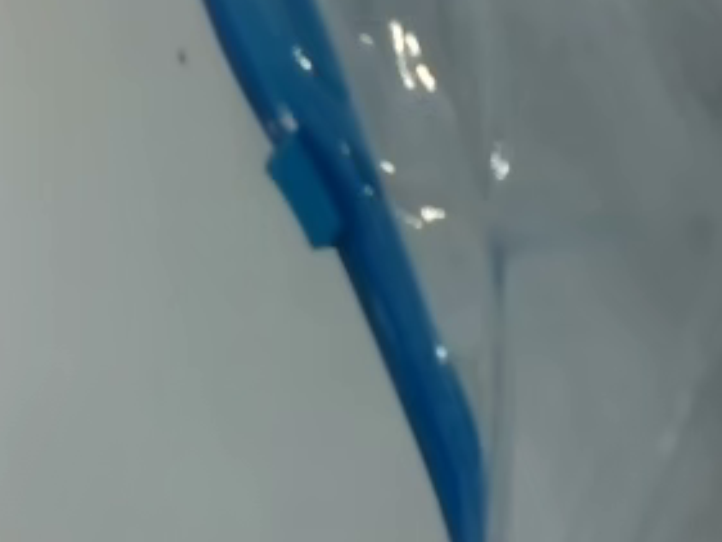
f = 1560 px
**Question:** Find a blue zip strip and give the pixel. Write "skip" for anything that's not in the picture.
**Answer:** column 309, row 145

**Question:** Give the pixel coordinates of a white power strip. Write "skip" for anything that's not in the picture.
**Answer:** skip

